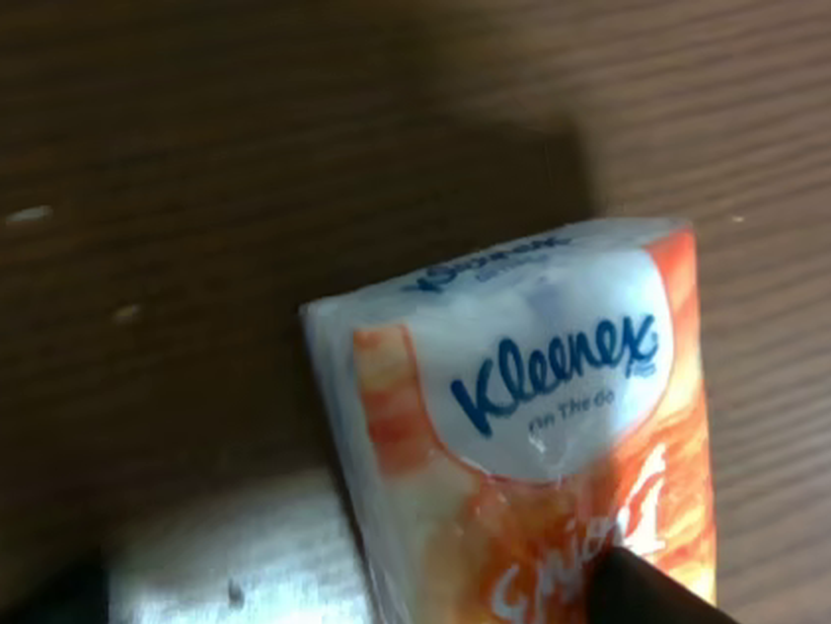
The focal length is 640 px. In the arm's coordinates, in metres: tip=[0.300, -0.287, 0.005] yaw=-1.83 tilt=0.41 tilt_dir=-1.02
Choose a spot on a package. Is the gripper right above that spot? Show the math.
Package: at (508, 362)
Going straight down, the gripper lands at: (352, 583)
Error right in the image: about 0.012 m
Error up in the image: about 0.036 m
Image right, in the arm's axes = (cos(yaw), sin(yaw)) = (cos(-1.83), sin(-1.83)) = (-0.256, -0.967)
Image up, in the arm's axes = (-sin(yaw), cos(yaw)) = (0.967, -0.256)
Move = error right * image right + error up * image up = 0.012 * (-0.256, -0.967) + 0.036 * (0.967, -0.256) = (0.032, -0.021) m
Goal = tip + move = (0.300, -0.287) + (0.032, -0.021) = (0.332, -0.308) m
Distance to move = sqrt(0.032^2 + (-0.021)^2) = 0.038 m
Lined up (within 0.02 m)? 0.038 >= 0.02, so no
